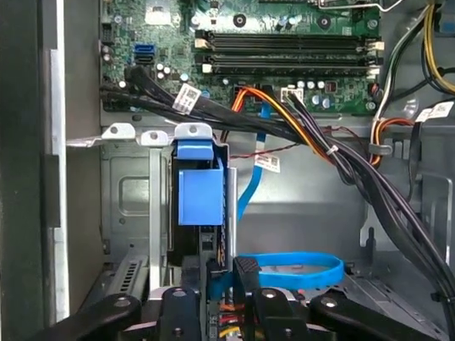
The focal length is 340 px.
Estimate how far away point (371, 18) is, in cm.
29.7
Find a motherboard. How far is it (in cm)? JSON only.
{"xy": [213, 11], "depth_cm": 29.4}
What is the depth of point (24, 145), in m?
0.14
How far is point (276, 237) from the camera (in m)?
0.32
